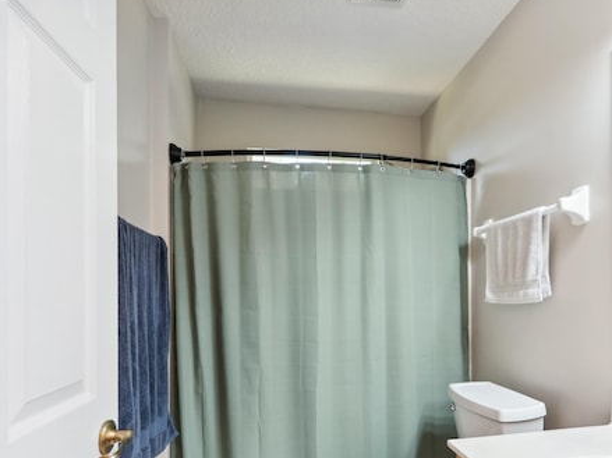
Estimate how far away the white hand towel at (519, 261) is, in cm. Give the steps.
Edge pixels: (518, 213), (518, 304)
Real span ≈ 34.7 cm
Span in the image = 304 - 213 = 91 px
Focal length ≈ 410 px
Depth = focal length · real span / span in the image = 410 · 34.7 / 91 = 156.3 cm
